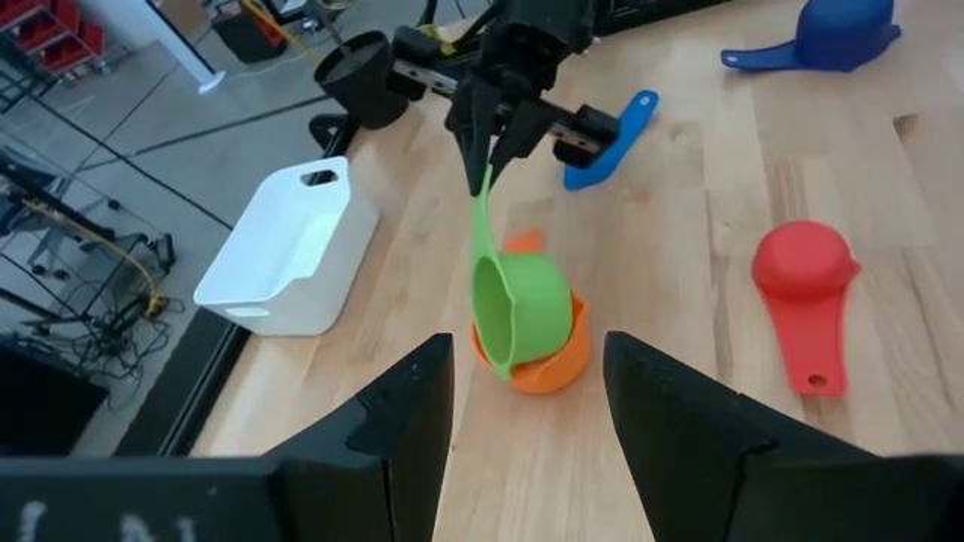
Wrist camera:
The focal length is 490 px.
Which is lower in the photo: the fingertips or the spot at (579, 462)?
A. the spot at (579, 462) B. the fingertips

A.

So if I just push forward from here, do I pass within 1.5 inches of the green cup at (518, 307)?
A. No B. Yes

A.

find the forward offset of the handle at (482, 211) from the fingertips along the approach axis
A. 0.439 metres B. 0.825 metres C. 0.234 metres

C.

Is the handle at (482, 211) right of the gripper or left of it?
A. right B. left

B.

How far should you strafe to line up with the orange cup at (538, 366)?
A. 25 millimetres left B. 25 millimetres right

B.

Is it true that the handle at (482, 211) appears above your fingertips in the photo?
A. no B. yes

B.

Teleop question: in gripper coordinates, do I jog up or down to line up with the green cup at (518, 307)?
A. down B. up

A.

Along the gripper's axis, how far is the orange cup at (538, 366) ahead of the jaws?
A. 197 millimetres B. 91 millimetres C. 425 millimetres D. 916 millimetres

A.

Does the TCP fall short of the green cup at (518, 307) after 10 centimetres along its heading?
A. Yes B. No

A.

